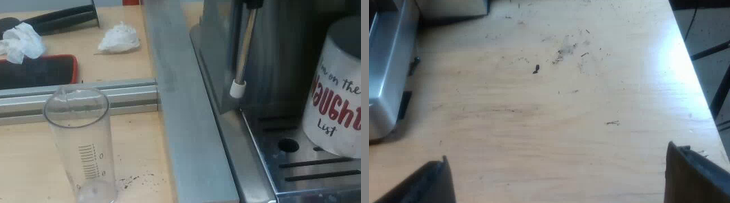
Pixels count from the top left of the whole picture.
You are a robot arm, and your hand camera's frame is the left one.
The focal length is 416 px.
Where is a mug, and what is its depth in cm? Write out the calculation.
Pixel: (346, 91)
Endpoints: (340, 20), (340, 155)
Apparent size = 155 - 20 = 135 px
Physical size ≈ 11.2 cm
Depth = focal length * physical size / apparent size = 416 * 11.2 / 135 = 34.5 cm
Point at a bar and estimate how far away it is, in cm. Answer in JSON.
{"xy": [189, 127], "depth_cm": 40.4}
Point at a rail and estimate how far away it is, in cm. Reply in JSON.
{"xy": [20, 104], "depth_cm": 46.4}
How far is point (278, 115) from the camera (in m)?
0.403
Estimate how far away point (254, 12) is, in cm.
32.9
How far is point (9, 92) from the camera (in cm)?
47.7
